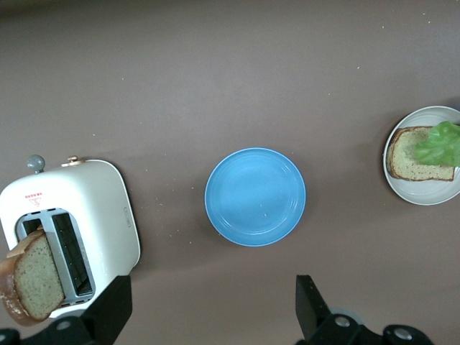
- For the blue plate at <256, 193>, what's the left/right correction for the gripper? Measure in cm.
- 5.7 centimeters right.
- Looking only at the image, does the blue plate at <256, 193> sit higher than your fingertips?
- Yes.
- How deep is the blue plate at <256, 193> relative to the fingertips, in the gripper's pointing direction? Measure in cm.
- 39.6 centimeters.
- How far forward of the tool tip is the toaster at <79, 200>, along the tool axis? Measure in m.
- 0.231 meters.
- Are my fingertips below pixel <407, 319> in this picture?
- No.
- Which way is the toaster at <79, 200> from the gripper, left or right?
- Left.
